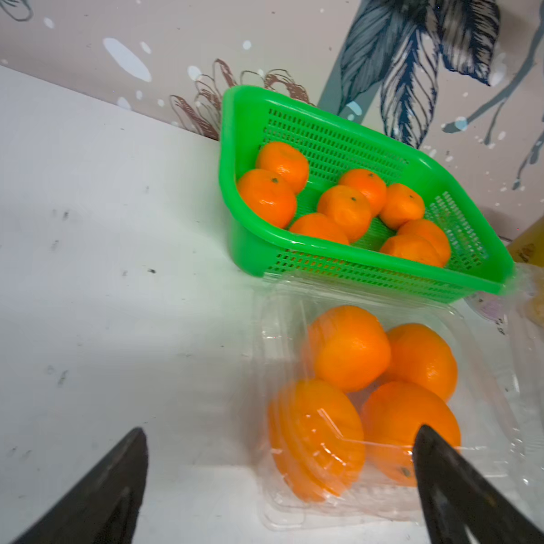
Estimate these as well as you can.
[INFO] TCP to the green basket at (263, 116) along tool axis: 39.8 centimetres
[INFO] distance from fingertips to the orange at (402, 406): 17.1 centimetres
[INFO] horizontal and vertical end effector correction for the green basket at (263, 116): Left: 2.0 centimetres, then up: 7.0 centimetres
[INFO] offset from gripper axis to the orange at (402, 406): Right: 9.4 centimetres, then down: 10.4 centimetres
